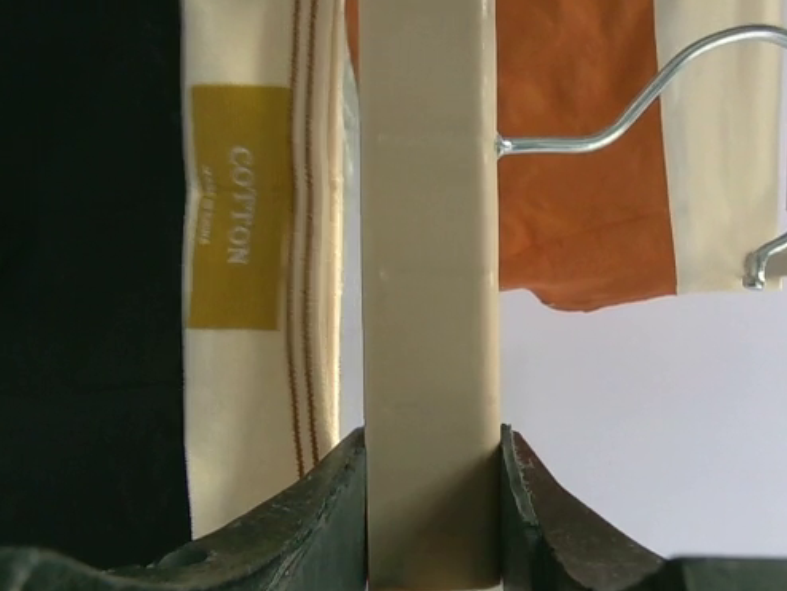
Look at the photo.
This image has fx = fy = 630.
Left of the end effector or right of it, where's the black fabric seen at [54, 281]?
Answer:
left
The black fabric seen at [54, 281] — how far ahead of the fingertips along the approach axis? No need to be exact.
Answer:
6 centimeters
